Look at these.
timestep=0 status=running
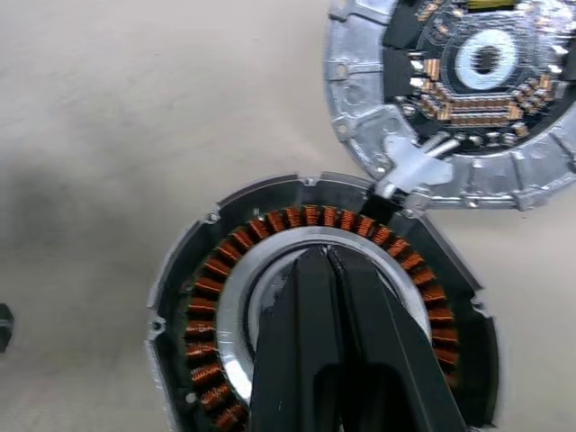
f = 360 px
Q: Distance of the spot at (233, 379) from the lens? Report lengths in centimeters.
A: 9.0 cm.
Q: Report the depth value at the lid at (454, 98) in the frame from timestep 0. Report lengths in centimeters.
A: 10.7 cm.
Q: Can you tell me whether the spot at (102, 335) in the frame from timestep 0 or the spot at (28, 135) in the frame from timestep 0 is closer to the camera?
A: The spot at (102, 335) in the frame from timestep 0.
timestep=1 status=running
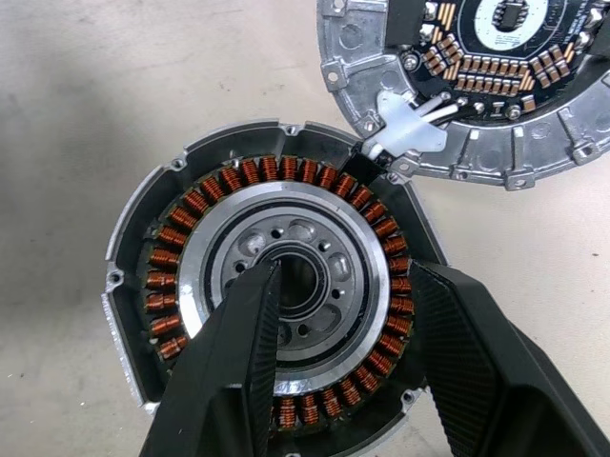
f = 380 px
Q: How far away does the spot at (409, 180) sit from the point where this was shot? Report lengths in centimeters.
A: 11.5 cm.
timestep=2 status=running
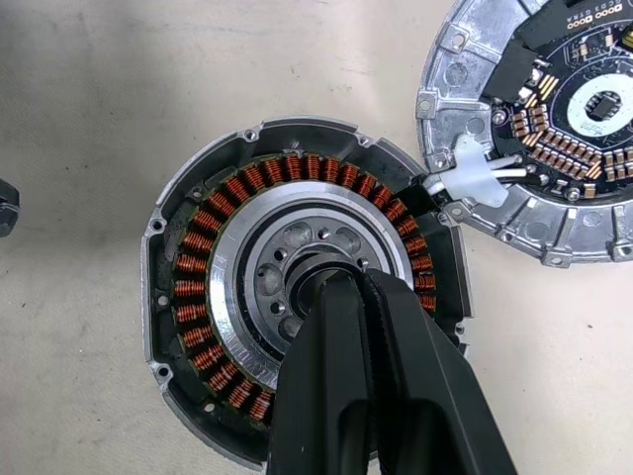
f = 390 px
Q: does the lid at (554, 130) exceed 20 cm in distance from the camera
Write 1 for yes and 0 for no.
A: 0
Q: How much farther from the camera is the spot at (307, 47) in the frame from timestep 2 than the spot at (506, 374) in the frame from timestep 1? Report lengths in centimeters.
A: 9.3 cm.
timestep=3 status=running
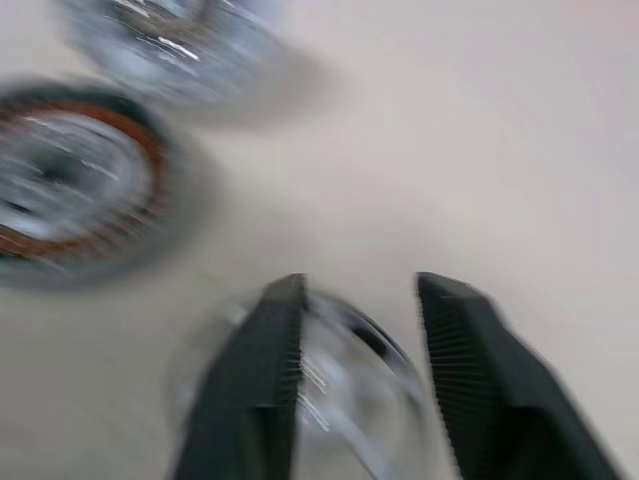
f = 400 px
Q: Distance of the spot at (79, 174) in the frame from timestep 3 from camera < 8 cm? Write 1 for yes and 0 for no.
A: 0
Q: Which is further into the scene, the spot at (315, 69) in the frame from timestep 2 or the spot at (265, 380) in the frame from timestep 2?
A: The spot at (315, 69) in the frame from timestep 2.
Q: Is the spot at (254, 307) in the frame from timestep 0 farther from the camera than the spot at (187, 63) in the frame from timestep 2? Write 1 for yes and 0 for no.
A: 0
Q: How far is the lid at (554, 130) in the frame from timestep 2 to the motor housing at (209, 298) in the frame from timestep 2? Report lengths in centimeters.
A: 10.4 cm.
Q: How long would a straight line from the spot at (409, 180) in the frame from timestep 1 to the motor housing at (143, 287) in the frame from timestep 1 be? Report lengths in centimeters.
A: 8.2 cm.
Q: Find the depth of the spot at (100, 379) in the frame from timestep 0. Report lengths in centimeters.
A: 10.7 cm.
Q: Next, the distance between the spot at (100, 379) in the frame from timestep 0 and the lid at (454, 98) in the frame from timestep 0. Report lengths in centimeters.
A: 13.7 cm.
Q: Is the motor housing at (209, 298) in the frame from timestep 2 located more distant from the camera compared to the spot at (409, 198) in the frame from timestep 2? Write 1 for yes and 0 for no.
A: 0
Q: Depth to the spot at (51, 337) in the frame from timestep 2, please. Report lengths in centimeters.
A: 10.5 cm.
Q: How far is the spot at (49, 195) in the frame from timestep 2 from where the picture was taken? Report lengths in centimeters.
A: 11.1 cm.
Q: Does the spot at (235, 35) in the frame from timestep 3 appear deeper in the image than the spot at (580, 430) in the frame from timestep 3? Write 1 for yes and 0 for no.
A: 1
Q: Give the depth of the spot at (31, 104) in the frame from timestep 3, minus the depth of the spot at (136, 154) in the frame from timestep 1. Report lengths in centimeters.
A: 3.9 cm.
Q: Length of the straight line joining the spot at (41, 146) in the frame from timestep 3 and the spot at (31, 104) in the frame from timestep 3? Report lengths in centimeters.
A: 2.6 cm.
